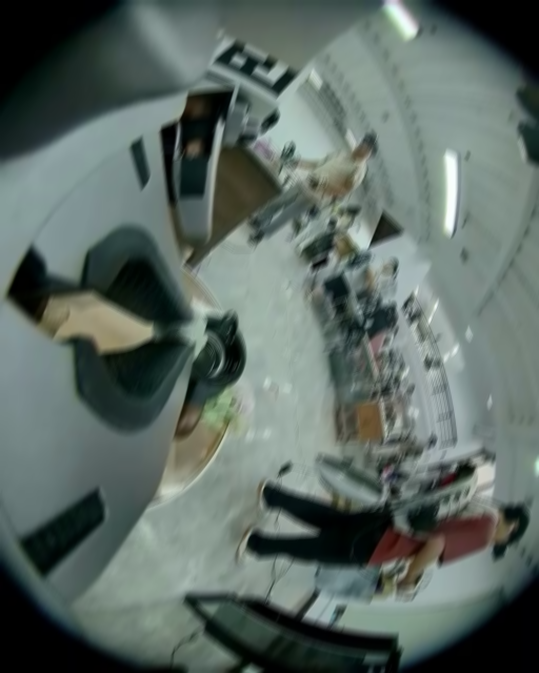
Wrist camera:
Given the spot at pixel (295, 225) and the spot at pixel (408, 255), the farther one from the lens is the spot at pixel (295, 225).
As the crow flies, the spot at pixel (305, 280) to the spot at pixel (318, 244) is 1.29 m.
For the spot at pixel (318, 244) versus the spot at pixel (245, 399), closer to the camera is the spot at pixel (245, 399).
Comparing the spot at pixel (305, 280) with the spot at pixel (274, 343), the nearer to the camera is the spot at pixel (274, 343).
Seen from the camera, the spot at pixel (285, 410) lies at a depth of 1.30 m.
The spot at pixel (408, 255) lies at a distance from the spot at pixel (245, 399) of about 3.99 m.
